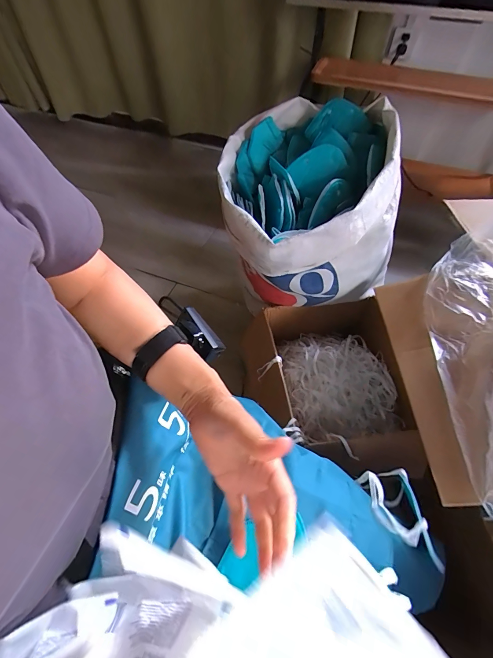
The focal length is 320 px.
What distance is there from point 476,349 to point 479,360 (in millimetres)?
21

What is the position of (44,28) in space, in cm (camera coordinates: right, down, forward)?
(-89.2, -132.3, 139.4)

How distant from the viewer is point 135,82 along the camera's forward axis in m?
1.512

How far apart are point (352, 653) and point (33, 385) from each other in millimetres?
226

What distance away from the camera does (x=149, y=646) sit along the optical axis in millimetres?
210

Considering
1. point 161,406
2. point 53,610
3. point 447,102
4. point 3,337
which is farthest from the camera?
point 447,102

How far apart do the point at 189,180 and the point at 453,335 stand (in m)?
1.481

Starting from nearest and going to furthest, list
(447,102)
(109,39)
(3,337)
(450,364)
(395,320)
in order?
(3,337) → (450,364) → (395,320) → (447,102) → (109,39)

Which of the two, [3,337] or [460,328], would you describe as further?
[460,328]

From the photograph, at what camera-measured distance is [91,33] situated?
1397mm

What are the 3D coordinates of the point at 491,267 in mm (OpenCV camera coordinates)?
(441, -111, 570)

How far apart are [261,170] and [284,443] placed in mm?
645

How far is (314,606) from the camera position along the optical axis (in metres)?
0.178

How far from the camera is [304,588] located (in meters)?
0.183

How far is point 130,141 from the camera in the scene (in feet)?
5.489

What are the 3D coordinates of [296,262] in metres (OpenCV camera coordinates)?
(0.088, -0.118, 0.561)

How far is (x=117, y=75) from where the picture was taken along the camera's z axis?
1.528 metres

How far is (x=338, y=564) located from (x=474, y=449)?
0.362 m

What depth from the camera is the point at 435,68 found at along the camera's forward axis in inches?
48.43

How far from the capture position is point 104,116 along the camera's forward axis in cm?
166.9

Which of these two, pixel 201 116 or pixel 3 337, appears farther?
pixel 201 116

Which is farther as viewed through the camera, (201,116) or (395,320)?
(201,116)

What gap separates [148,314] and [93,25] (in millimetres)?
1758
